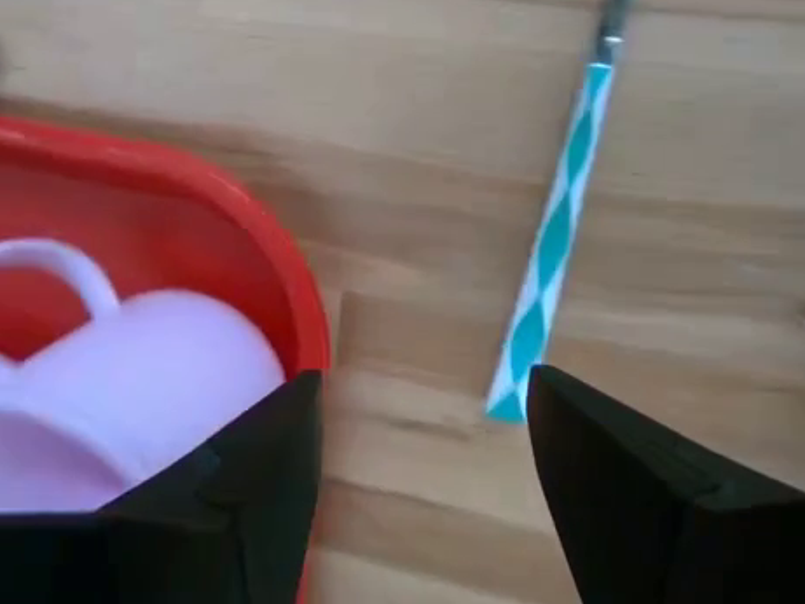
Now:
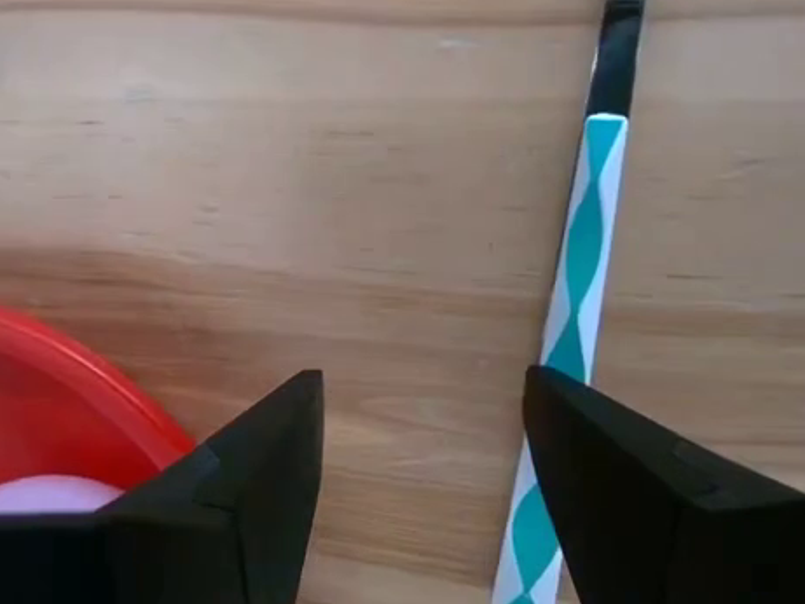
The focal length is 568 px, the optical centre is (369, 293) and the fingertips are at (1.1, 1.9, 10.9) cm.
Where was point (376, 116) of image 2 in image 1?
[448, 52]
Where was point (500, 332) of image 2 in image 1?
[513, 206]
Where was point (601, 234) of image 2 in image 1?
[589, 145]
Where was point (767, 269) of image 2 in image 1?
[688, 173]
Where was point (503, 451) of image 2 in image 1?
[506, 292]
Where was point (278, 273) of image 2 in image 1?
[368, 154]
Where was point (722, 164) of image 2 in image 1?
[665, 103]
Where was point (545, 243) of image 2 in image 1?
[549, 145]
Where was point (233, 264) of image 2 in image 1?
[338, 145]
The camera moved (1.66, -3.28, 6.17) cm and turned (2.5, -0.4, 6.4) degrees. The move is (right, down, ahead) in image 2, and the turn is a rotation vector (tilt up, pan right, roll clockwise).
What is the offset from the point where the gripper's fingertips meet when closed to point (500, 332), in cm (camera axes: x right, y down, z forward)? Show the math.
Match in image 1: (513, 206)
Lens distortion: small
Corrected for the turn = (513, 206) rotated by (-2.5, 0.4, -6.4) degrees = (507, 215)
Shift in y = 215 - 332 = -117 px
Pixels from centre = 215 - 293 = -78 px
Depth = (focal length * move down - pixels from centre * move ahead) / shift = (568 * (-3.28) - (-78) * 6.17) / (-117) = (-1863.04 - (-481.26)) / (-117) = -1381.78 / (-117) = 11.8 cm
Right of the camera = (x - centre x) * depth / focal length = (500 - 369) * 11.8 / 568 = 2.7 cm
Down from the camera = (y - centre y) * depth / focal length = (332 - 293) * 11.8 / 568 = 0.8 cm
From the fingertips = (right, down, depth) - fingertips = (2.7, 0.8, 11.8) - (1.1, 1.9, 10.9) = (1.6, -1.1, 0.9) cm
If I closed now, would that point be between the fingertips? maybe
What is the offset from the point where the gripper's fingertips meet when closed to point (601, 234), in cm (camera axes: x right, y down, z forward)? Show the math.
Match in image 1: (589, 145)
Lens distortion: small
Corrected for the turn = (589, 145) rotated by (-2.5, 0.4, -6.4) degrees = (575, 147)
Shift in y = 147 - 234 = -87 px
Pixels from centre = 147 - 293 = -146 px
Depth = (focal length * move down - pixels from centre * move ahead) / shift = (568 * (-3.28) - (-146) * 6.17) / (-87) = (-1863.04 - (-900.82)) / (-87) = -962.22 / (-87) = 11.1 cm
Right of the camera = (x - centre x) * depth / focal length = (601 - 369) * 11.1 / 568 = 4.5 cm
Down from the camera = (y - centre y) * depth / focal length = (234 - 293) * 11.1 / 568 = -1.2 cm
From the fingertips = (right, down, depth) - fingertips = (4.5, -1.2, 11.1) - (1.1, 1.9, 10.9) = (3.4, -3.1, 0.2) cm
If I closed now, would that point be between the fingertips? no
